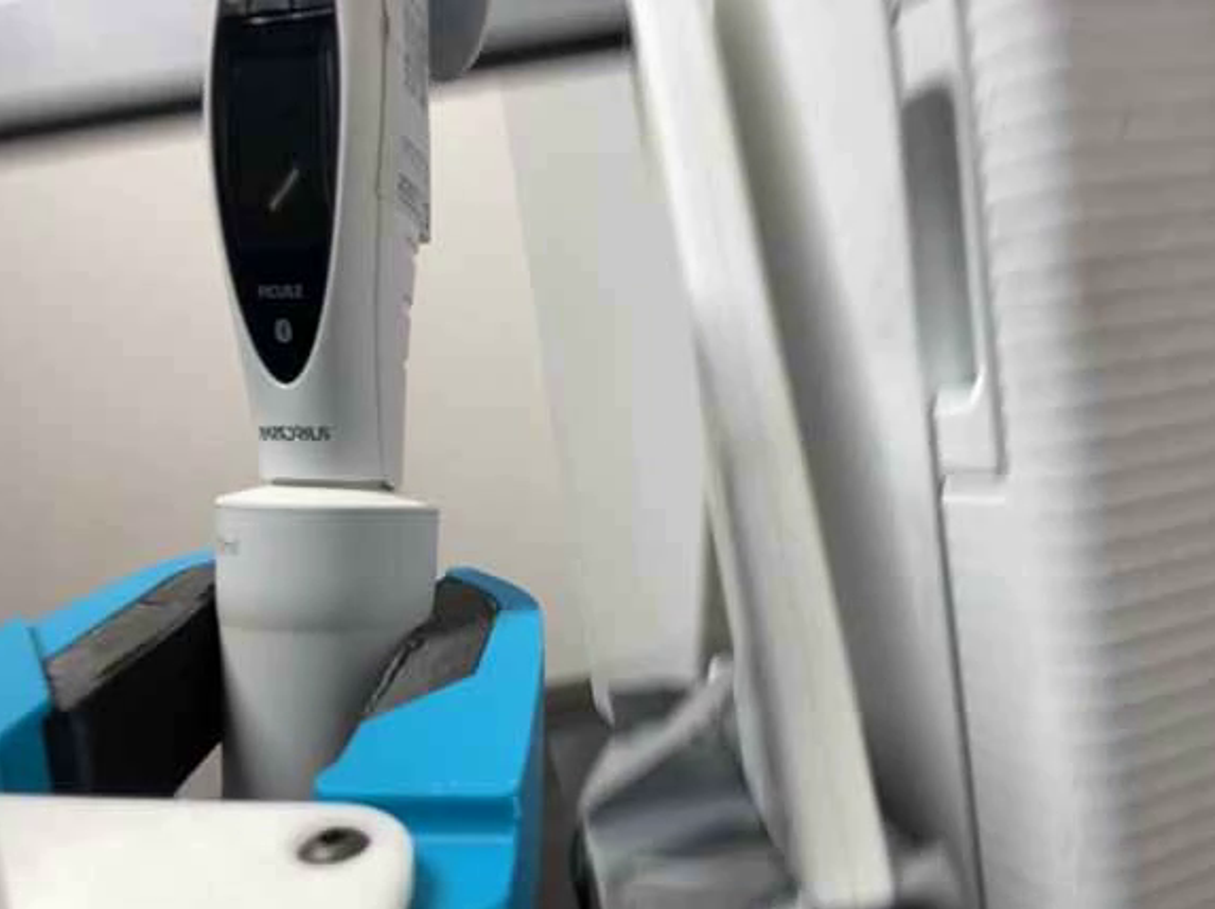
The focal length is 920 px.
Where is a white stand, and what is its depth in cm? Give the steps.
Pixel: (327, 571)
Edges: (221, 642), (399, 642)
Apparent span = 399 − 221 = 178 px
Physical span ≈ 2.1 cm
Distance from the camera = focal length × physical span ÷ apparent span = 920 × 2.1 ÷ 178 = 10.9 cm
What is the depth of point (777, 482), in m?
0.222
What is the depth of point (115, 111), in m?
0.243
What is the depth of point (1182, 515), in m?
0.205
